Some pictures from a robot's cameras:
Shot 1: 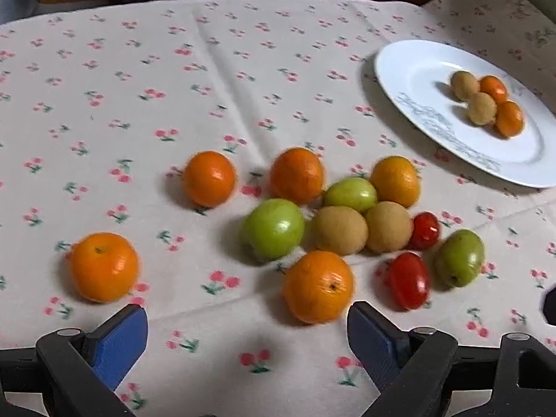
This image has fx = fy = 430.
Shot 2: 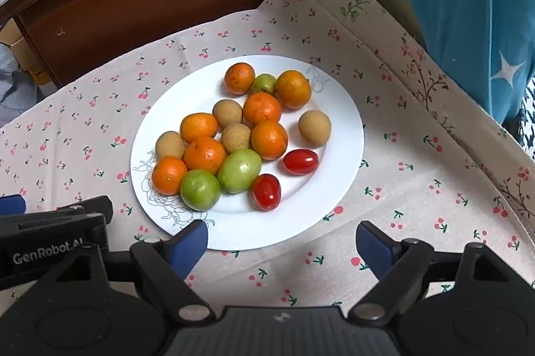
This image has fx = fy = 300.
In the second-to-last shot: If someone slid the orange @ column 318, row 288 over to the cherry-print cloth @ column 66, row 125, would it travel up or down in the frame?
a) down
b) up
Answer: b
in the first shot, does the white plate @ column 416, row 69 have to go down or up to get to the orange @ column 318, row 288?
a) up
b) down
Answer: b
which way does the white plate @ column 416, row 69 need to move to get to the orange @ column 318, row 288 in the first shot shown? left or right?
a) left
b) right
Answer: a
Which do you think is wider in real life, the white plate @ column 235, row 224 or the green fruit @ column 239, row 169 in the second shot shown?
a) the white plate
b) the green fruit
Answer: a
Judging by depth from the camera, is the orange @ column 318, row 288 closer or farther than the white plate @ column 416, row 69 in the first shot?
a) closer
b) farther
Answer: a
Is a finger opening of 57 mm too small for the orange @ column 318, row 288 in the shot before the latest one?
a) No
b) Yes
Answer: a
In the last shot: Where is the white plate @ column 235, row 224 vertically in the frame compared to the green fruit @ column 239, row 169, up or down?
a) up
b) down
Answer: b
